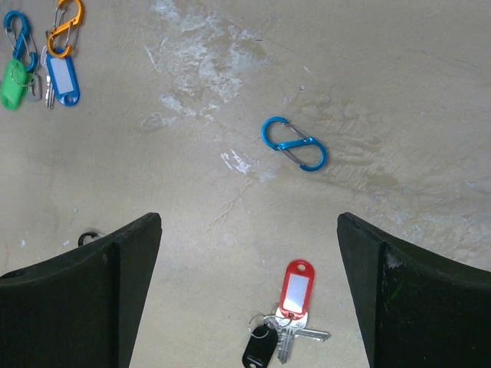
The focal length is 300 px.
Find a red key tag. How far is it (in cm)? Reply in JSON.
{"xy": [301, 274], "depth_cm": 23.2}
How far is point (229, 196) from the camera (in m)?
0.239
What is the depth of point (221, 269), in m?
0.251
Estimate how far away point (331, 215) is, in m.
0.221
